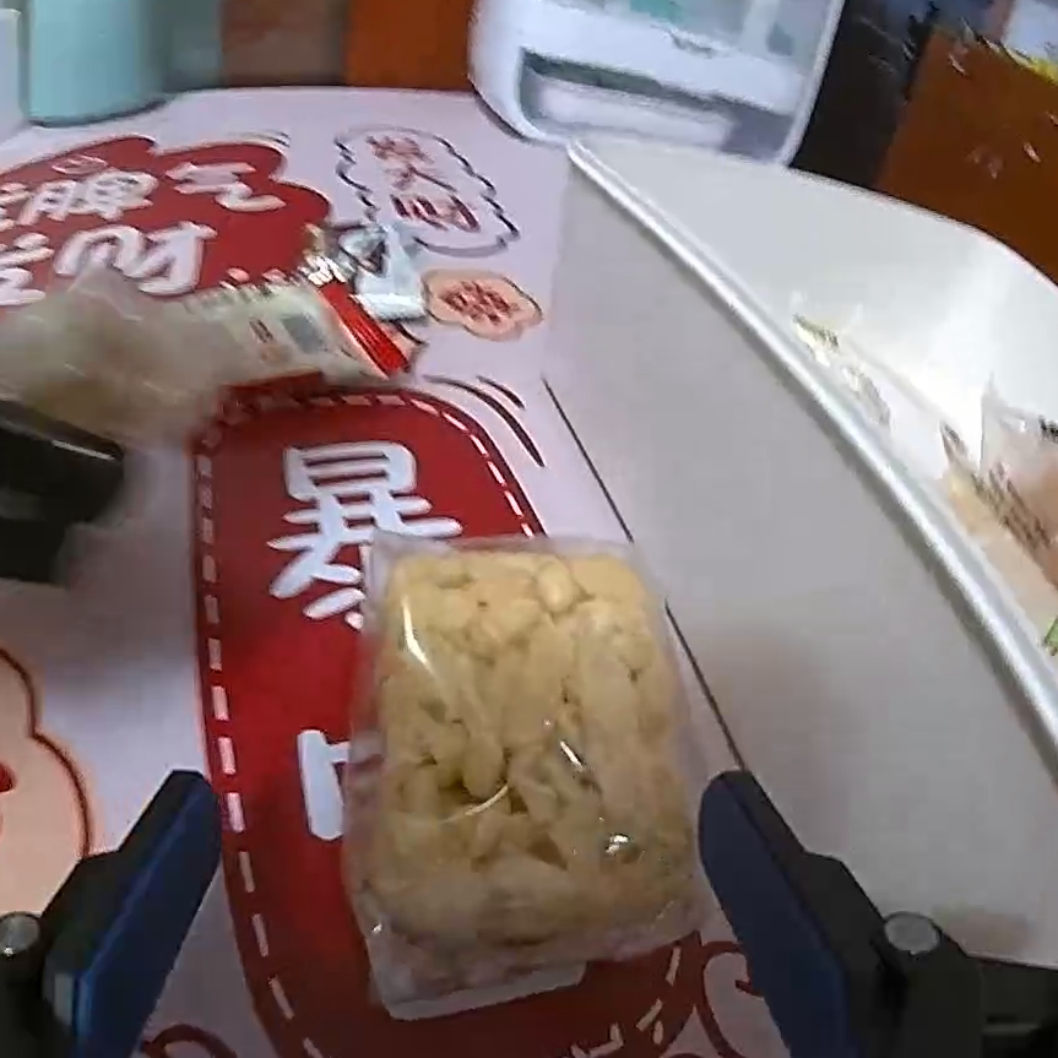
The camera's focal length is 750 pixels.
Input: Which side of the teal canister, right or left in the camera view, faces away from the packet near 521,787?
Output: left
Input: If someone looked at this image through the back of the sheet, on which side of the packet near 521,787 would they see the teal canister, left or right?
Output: right
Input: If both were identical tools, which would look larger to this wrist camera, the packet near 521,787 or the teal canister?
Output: the packet
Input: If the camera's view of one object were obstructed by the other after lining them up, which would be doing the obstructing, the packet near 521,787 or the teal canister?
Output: the packet
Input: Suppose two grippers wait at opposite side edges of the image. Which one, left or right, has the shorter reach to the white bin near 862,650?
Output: right
